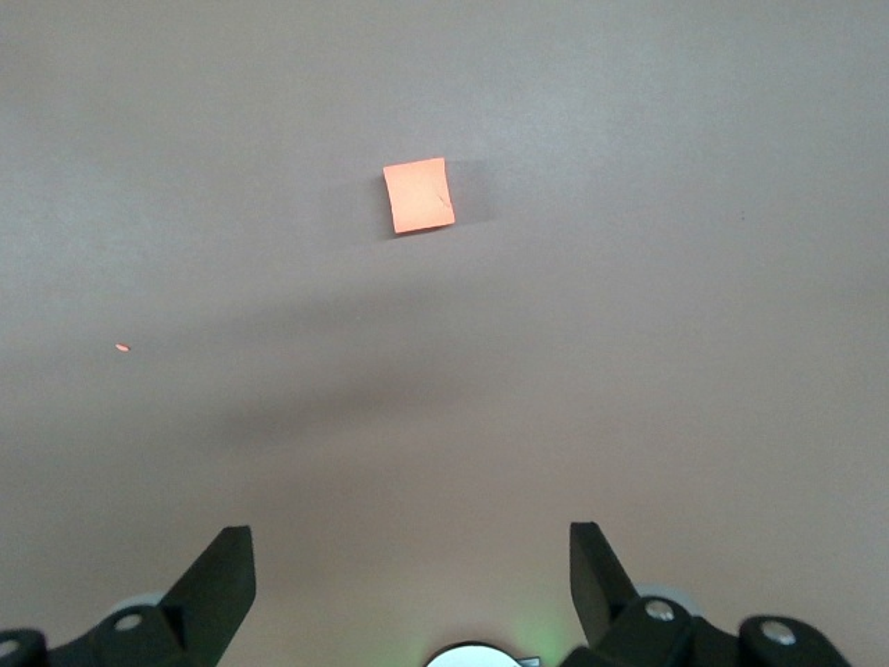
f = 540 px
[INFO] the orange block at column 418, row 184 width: 2 inches
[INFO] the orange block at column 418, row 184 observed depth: 20 inches
